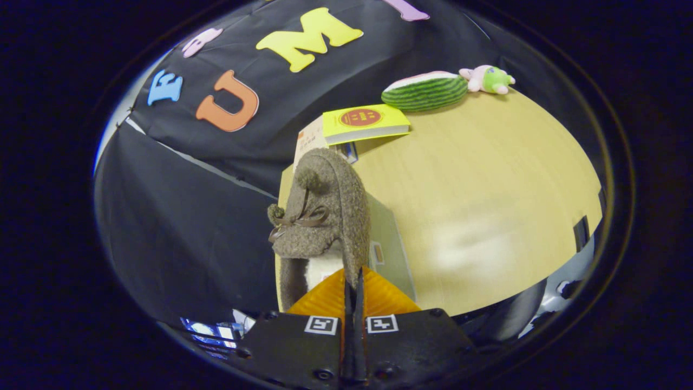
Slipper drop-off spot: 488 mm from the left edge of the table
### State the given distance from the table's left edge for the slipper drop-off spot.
The slipper drop-off spot is given as 488 mm from the left edge of the table.

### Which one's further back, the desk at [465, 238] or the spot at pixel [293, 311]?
The desk at [465, 238] is more distant.

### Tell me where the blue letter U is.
The letter U is orange rather than blue, and it's on the black fabric at the upper left.

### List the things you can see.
There is a brown slipper, a yellow box-like or book-like item, a watermelon-shaped item, a pink and green plush toy, a wooden table, colorful letters on black fabric, and a gripper with two square markers.

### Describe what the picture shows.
A fisheye view from a gripper shows a brown slipper held in front of a light wooden table with a few objects on it, beside black fabric with colorful letters.

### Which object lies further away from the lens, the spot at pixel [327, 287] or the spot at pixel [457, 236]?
It would be the spot at pixel [457, 236].

